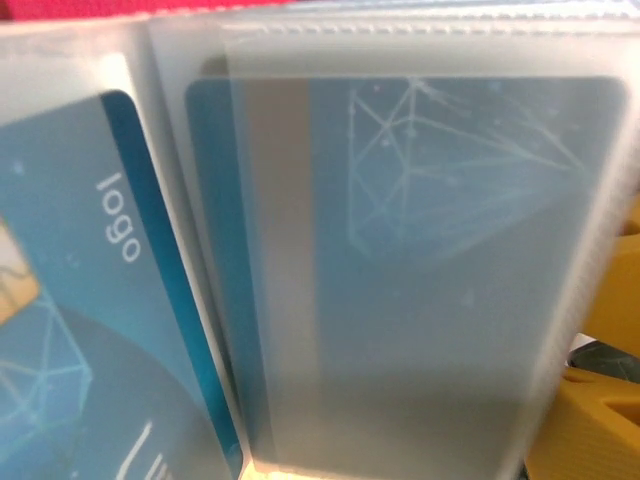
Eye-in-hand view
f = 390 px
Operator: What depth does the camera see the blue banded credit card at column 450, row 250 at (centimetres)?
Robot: approx. 5.8 centimetres
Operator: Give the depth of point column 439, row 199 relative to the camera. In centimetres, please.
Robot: approx. 5.5 centimetres
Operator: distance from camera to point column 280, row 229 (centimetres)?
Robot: approx. 6.1 centimetres
